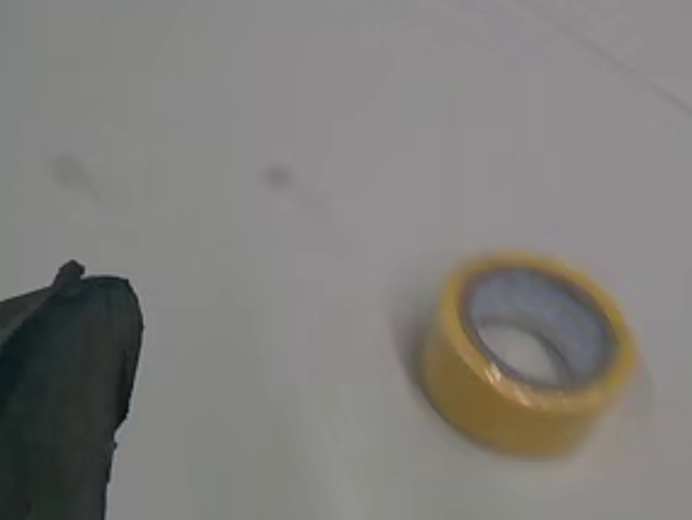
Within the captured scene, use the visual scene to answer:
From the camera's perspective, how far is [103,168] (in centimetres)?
22.9

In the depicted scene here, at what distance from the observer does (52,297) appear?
0.276ft

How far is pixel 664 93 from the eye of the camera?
1.029ft

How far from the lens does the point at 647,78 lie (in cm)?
31.7

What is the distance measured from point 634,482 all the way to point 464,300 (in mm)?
52

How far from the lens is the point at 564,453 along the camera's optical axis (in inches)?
7.95

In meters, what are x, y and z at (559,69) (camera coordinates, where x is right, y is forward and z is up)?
(0.070, 0.309, 0.063)

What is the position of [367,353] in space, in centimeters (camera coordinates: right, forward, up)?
(0.4, 21.0, -2.0)

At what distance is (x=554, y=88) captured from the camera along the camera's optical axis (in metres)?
0.30

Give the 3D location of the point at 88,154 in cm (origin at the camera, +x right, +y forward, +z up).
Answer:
(-6.1, 23.2, 2.6)

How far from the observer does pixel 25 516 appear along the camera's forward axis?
2.83 inches

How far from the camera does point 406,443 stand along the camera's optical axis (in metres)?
0.20

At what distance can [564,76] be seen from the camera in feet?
1.01
